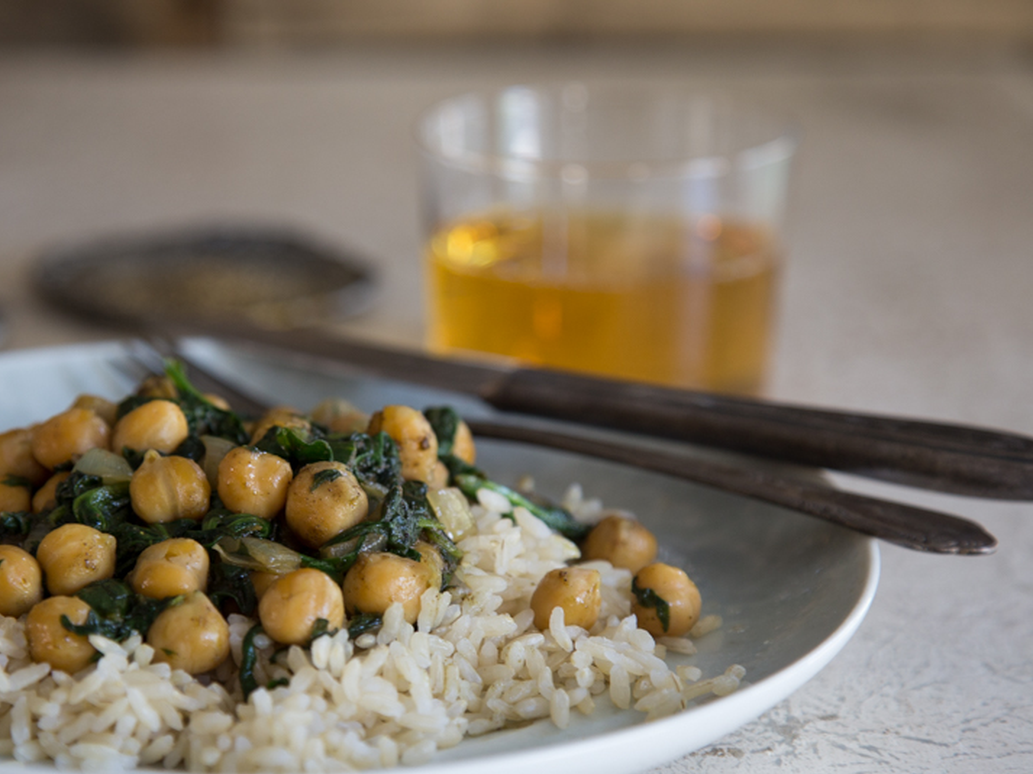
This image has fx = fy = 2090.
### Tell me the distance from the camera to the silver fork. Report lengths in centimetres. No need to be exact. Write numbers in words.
Forty-two centimetres.

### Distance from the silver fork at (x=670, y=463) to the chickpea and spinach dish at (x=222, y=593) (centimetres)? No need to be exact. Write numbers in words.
Ten centimetres.

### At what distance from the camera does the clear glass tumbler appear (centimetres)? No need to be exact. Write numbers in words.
Fifty-one centimetres.

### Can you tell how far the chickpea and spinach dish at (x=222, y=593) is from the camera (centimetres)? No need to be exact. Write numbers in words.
Thirty-seven centimetres.

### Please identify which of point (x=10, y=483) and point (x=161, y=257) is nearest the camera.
Point (x=10, y=483).

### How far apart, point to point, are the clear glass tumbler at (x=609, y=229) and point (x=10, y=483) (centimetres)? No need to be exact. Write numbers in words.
Eighteen centimetres.

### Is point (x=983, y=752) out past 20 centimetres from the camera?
Yes.

